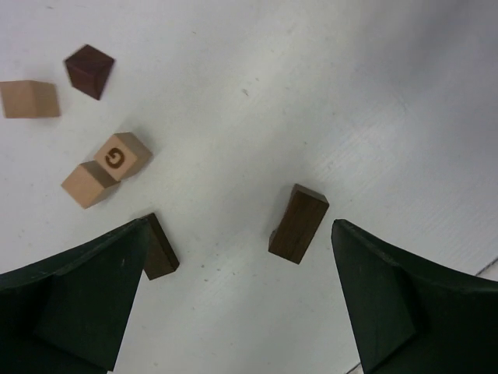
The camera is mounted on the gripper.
To place the light tan block at (26, 99) at the small brown block at (291, 239), which direction across the image would it travel, left or right?
(a) right
(b) left
a
Without moving the gripper, would the dark brown block at (89, 66) need to be moved left to get in line with it?
(a) No
(b) Yes
a
Will the fingertips stop short of the small brown block at (291, 239) if the gripper is pushed forward 30 millimeters?
(a) Yes
(b) No
a
